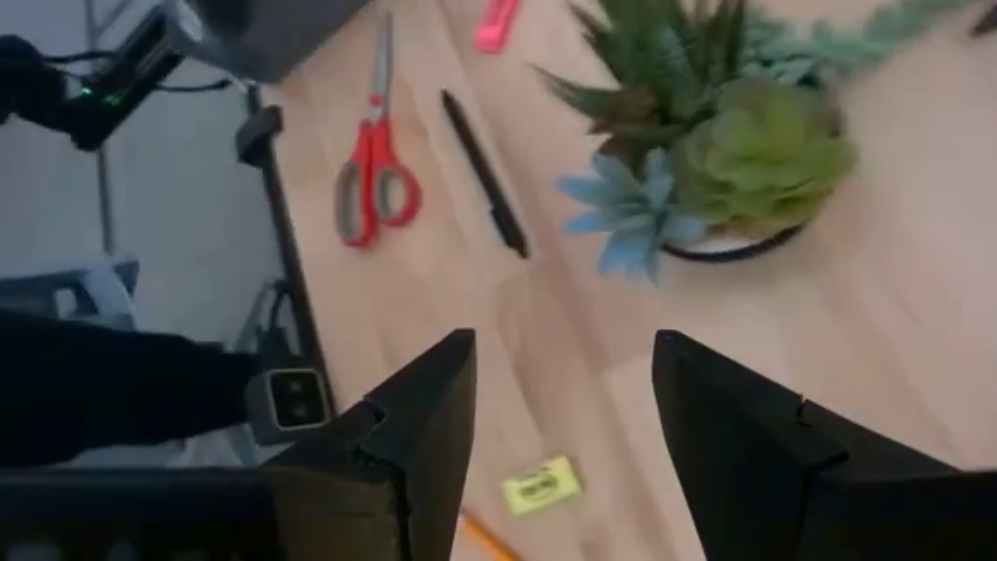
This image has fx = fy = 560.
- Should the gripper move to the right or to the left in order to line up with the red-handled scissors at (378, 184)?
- left
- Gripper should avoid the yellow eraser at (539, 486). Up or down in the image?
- up
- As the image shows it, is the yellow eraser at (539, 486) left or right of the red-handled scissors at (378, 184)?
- right
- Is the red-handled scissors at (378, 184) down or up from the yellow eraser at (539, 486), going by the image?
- up
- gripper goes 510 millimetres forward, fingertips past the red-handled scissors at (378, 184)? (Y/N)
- Y
